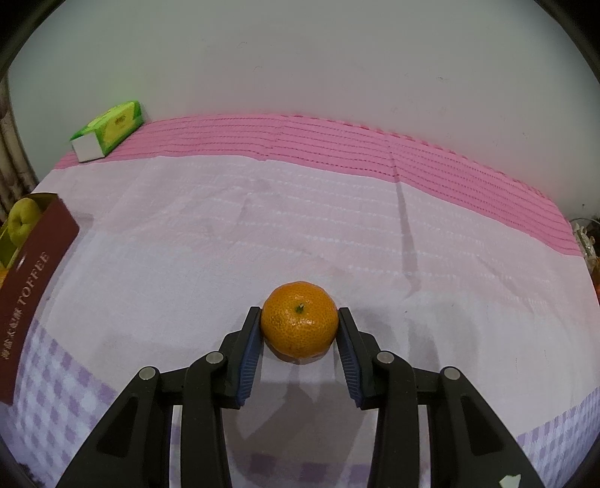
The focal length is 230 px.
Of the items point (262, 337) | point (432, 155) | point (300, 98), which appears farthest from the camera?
point (300, 98)

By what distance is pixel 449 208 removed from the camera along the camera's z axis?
0.673ft

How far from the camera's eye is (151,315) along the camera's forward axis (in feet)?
0.403

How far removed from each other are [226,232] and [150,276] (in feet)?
0.218

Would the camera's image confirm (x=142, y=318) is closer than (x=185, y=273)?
Yes

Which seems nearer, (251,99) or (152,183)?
(152,183)

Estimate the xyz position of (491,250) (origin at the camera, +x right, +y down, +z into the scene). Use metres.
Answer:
(0.196, -0.004, 0.174)

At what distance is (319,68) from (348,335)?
0.342 meters

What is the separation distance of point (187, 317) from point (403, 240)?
166 millimetres

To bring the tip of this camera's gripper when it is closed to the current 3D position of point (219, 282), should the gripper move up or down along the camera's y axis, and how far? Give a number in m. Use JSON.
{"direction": "up", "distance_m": 0.019}

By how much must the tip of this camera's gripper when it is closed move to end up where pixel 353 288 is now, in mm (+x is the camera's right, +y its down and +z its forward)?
(34, -15, 15)

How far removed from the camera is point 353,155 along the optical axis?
0.251 meters

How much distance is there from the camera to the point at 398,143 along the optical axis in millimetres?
282

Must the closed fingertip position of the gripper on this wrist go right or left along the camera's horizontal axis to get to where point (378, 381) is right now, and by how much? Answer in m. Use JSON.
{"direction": "right", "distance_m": 0.027}

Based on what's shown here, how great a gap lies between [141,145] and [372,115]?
36.4 cm

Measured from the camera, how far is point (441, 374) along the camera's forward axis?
6.3 centimetres

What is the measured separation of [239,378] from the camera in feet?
0.227

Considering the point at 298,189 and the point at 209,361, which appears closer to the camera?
the point at 209,361

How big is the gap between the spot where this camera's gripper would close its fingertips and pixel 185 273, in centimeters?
8.3

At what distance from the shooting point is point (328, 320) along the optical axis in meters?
0.102

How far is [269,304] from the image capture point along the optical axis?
108mm

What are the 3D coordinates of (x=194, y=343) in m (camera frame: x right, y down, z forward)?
(-0.060, 0.051, 0.116)

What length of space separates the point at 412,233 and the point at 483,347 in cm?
11.0

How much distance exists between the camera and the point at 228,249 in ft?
0.519

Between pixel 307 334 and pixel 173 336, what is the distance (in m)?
0.082

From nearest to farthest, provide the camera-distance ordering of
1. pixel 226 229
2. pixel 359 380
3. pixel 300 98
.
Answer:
1. pixel 359 380
2. pixel 226 229
3. pixel 300 98

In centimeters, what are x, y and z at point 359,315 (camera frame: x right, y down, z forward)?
(3.7, 3.7, 13.2)
